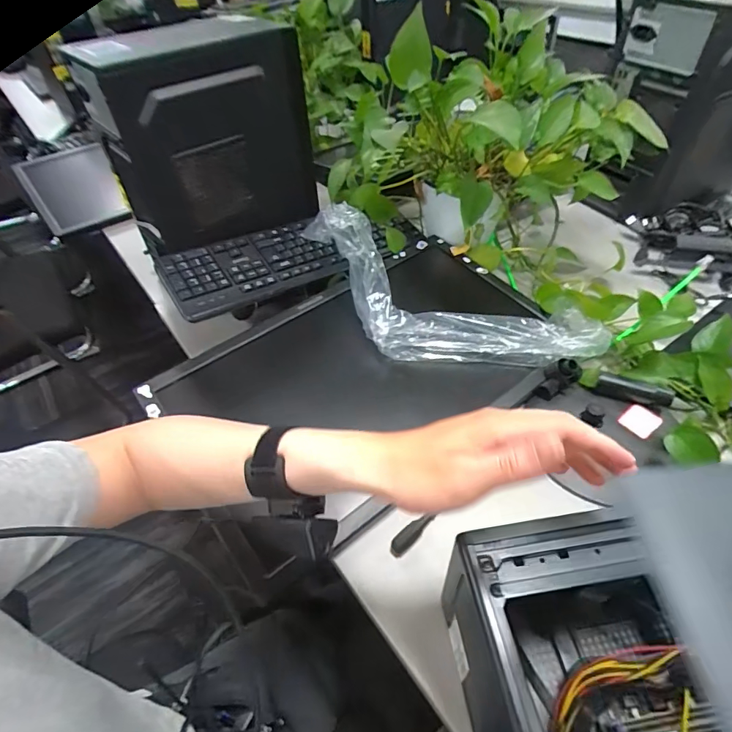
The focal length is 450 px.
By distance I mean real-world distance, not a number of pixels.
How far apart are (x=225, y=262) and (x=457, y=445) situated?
53.4cm

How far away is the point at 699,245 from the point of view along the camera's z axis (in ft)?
2.495

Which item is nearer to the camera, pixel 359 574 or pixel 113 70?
pixel 359 574

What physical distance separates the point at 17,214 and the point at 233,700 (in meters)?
1.987

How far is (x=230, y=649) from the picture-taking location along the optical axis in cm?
57.8

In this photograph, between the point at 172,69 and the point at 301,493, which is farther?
the point at 172,69

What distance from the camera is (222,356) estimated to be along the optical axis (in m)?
0.624

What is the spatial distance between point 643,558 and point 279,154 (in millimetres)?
766

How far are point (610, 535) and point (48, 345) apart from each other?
131.4cm

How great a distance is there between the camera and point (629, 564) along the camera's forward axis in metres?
0.319

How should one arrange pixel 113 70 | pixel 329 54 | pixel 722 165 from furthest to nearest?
pixel 329 54 > pixel 722 165 > pixel 113 70

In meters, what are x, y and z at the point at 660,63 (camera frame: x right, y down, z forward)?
(0.499, -0.513, 0.765)

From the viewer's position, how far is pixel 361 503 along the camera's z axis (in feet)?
1.608

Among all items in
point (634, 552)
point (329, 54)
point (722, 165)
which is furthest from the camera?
point (329, 54)

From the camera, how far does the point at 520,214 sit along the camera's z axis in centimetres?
95.4

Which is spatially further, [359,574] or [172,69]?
[172,69]

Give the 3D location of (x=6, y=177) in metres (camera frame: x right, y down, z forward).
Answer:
(-1.293, -0.678, 1.623)

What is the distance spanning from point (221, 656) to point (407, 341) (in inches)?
18.64

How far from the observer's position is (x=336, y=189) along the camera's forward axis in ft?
2.723

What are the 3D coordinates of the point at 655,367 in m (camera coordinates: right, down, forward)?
(0.393, 0.002, 0.612)

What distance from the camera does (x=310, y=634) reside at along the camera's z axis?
0.602 metres

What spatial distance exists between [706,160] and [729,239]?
0.198 meters

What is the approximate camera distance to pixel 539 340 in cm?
61.0
